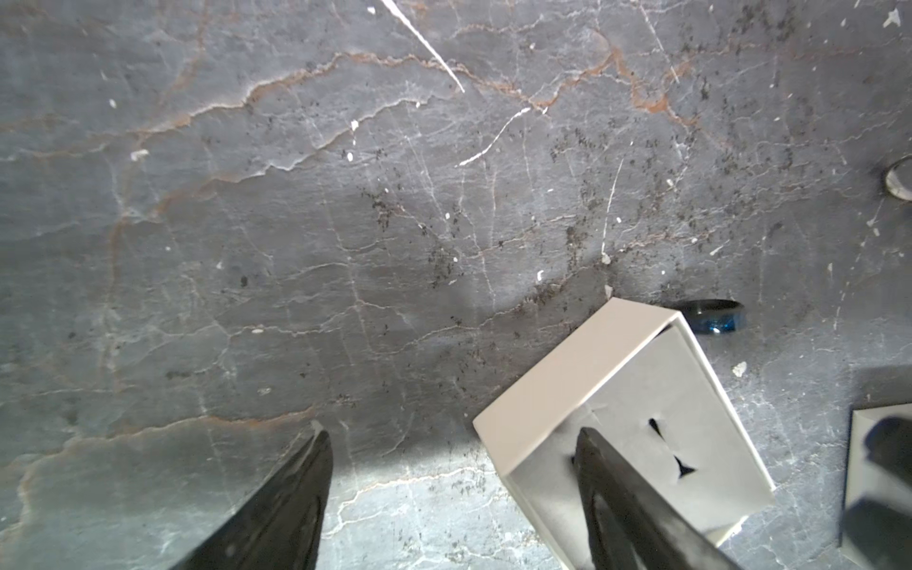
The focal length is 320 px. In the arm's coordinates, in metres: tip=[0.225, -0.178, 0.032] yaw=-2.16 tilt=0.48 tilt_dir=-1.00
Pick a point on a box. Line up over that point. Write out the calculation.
Box: at (669, 398)
Spot straight below the gripper: (442, 416)
Offset right in the image ≈ 0.063 m
Offset up in the image ≈ 0.015 m
Image right, in the arm's axes = (cos(yaw), sin(yaw)) = (cos(-2.16), sin(-2.16)) = (-0.556, -0.831)
Image up, in the arm's axes = (-sin(yaw), cos(yaw)) = (0.831, -0.556)
Move = offset right × image right + offset up × image up = 0.063 × (-0.556, -0.831) + 0.015 × (0.831, -0.556) = (-0.023, -0.061) m
New position = tip + move = (0.225, -0.178) + (-0.023, -0.061) = (0.202, -0.239) m
Distance to move = √((-0.023)² + (-0.061)²) = 0.065 m
Lined up already (within 0.02 m)? 0.065 ≥ 0.02, so no
